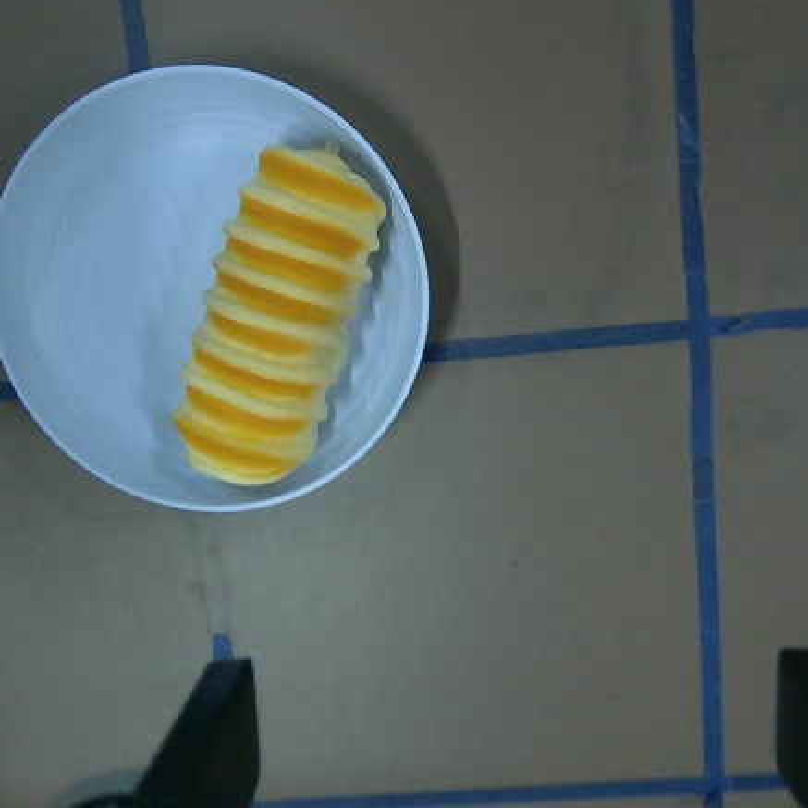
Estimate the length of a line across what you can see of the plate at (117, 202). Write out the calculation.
True size ~ 19.8 cm
Edge pixels: (208, 67), (208, 511)
Apparent size = 511 - 67 = 444 px
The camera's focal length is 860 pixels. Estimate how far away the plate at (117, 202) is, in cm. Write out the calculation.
Distance from the camera = focal length * true size / apparent size = 860 * 19.8 / 444 = 38.4 cm
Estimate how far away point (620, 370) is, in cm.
40.4
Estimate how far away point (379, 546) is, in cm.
42.8
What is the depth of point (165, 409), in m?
0.417
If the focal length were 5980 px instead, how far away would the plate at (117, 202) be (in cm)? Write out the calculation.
Distance from the camera = focal length * true size / apparent size = 5980 * 19.8 / 444 = 266.7 cm
